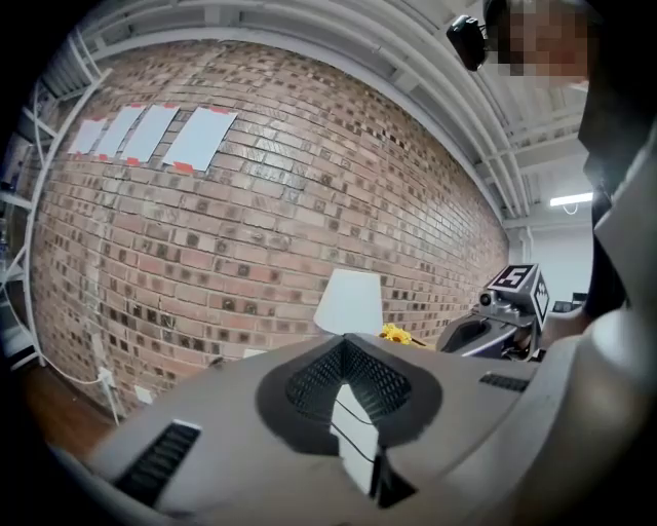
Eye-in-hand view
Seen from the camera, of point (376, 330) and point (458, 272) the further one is point (458, 272).
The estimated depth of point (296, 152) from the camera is 547mm.
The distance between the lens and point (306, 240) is 571mm.
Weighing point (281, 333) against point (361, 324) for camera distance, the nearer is point (361, 324).
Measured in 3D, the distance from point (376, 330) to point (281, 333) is 356mm.
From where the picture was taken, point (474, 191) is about 1329mm away.
